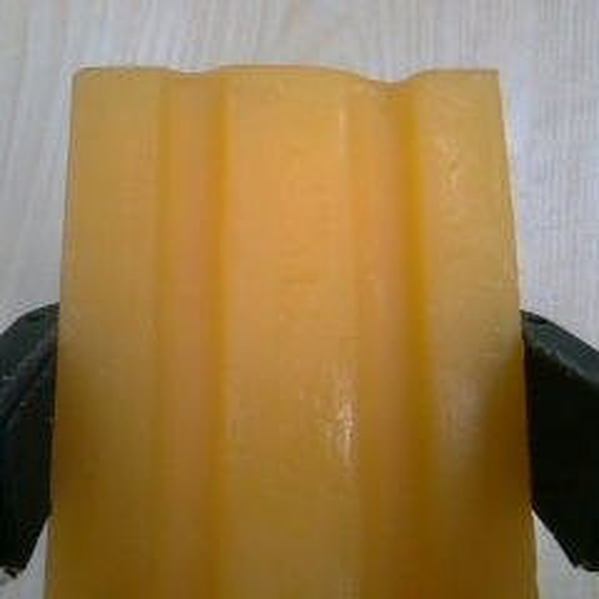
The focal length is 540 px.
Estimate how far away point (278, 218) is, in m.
0.08
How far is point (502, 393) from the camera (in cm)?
7.6
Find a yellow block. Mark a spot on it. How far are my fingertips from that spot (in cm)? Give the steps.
Where the fingertips would meet: at (275, 335), depth: about 11.4 cm
Yellow block: at (288, 375), depth: about 7.5 cm
Ahead = object depth - fingertip depth = 7.5 - 11.4 = -3.9 cm
Right of the fingertips: about -0.1 cm
Down from the fingertips: about 0.3 cm
Straight-line distance = sqrt(ahead^2 + right^2 + down^2) = sqrt((-3.9)^2 + (-0.1)^2 + 0.3^2) = 3.9 cm
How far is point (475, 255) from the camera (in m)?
0.08
